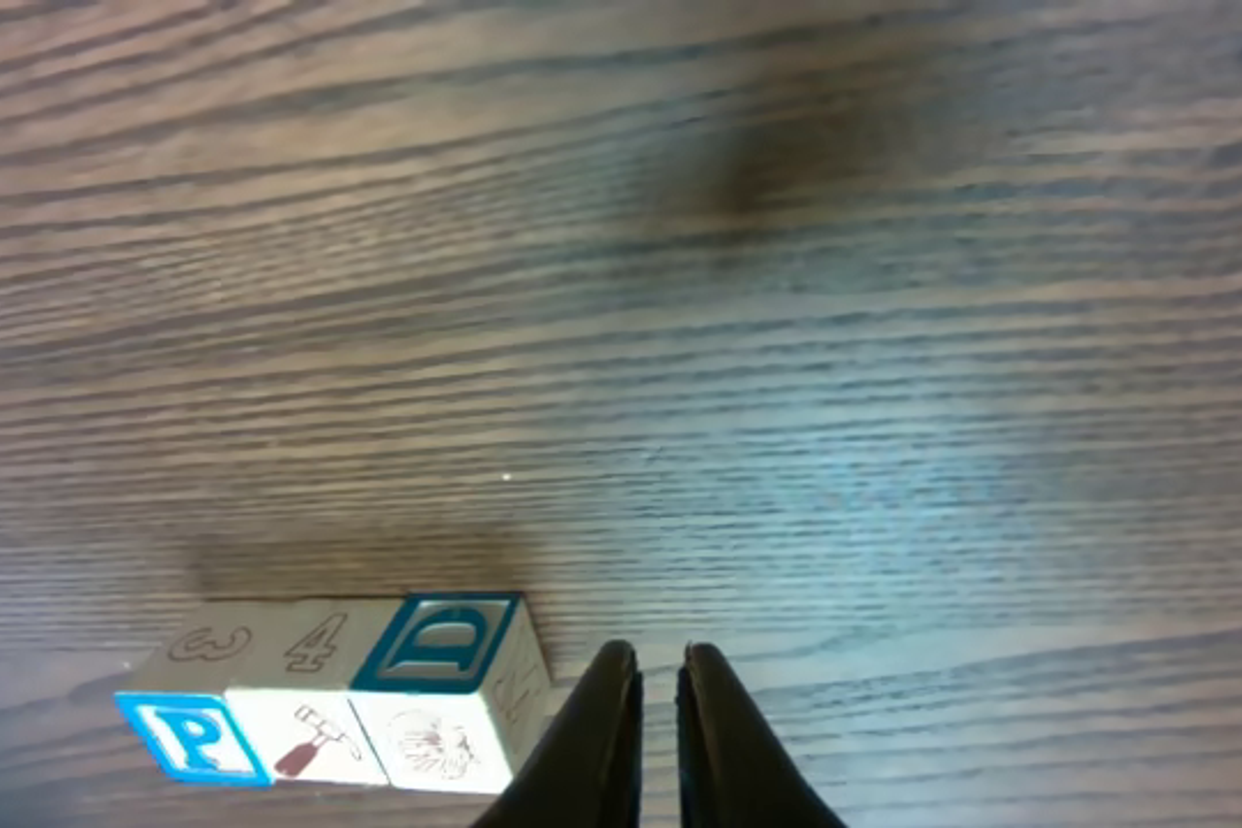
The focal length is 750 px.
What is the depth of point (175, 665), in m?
0.17
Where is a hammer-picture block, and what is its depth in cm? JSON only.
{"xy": [357, 691], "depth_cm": 15.1}
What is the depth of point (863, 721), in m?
0.17
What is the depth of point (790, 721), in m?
0.18
